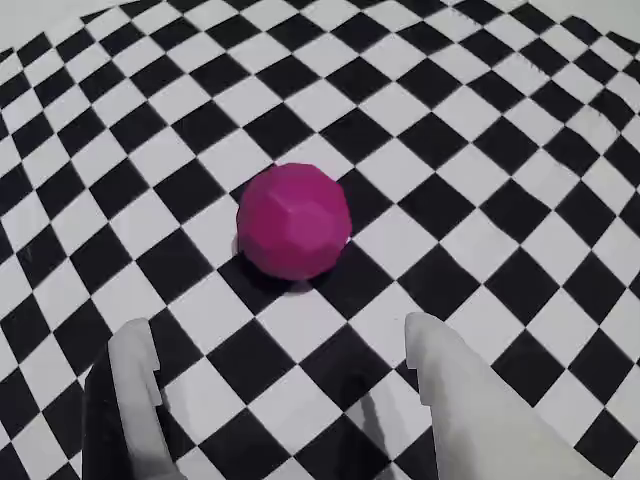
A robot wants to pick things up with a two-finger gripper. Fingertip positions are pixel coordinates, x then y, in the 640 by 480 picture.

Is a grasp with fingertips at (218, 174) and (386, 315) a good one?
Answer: Yes

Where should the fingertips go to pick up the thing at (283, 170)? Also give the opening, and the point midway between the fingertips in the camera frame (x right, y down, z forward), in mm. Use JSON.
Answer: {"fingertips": [[209, 251], [383, 233]], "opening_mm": 54, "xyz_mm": [-19, 2, 166]}

